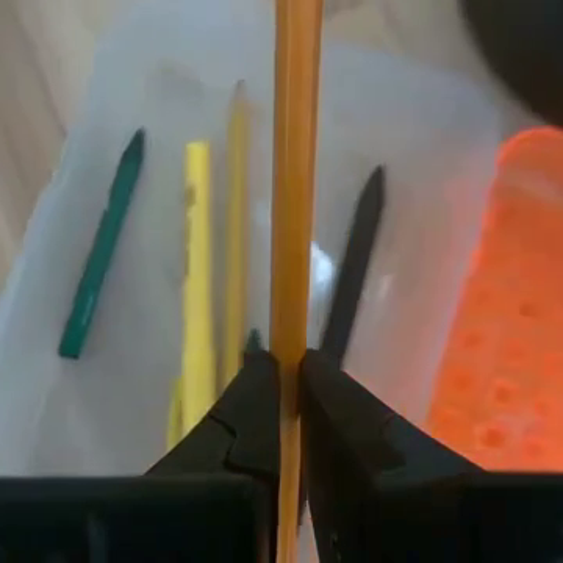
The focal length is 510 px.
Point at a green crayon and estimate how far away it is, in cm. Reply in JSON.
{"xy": [103, 241], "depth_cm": 18.6}
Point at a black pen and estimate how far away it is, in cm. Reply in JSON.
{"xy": [357, 258], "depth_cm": 18.7}
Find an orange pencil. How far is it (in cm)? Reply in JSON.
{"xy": [293, 188], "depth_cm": 8.7}
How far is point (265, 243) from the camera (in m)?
0.189
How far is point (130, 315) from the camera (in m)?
0.190
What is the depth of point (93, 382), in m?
0.188
